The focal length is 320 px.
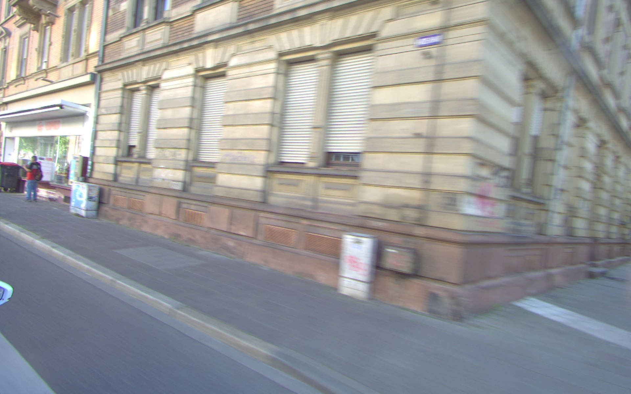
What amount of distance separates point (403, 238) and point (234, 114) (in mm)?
4609

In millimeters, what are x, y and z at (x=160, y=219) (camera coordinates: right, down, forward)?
(-4128, 348, 8540)

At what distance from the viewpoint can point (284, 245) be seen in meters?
6.23

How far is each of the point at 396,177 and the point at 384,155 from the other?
42 cm

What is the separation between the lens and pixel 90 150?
1098 cm

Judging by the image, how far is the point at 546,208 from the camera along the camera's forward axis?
691cm

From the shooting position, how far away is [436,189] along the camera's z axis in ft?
15.4

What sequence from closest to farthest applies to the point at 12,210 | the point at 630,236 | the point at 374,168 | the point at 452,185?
1. the point at 452,185
2. the point at 374,168
3. the point at 12,210
4. the point at 630,236

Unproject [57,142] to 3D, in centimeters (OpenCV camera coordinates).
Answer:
(-1200, -284, 1499)

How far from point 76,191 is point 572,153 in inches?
580

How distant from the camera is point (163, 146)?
340 inches

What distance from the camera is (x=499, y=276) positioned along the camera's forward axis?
5.34 metres

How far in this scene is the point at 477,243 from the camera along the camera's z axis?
464 cm

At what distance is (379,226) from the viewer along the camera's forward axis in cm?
505

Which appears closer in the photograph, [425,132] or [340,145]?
[425,132]

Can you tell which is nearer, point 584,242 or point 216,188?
point 216,188

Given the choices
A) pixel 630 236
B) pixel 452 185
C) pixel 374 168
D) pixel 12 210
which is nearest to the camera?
pixel 452 185

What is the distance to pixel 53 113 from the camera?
11.5 metres

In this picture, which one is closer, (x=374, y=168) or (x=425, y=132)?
(x=425, y=132)

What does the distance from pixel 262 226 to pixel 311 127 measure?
83.0 inches

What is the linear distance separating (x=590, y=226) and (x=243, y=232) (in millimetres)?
11106

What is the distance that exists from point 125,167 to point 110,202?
1.18m

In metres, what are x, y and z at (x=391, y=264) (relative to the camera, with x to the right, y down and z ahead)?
(1.09, 0.82, 4.75)
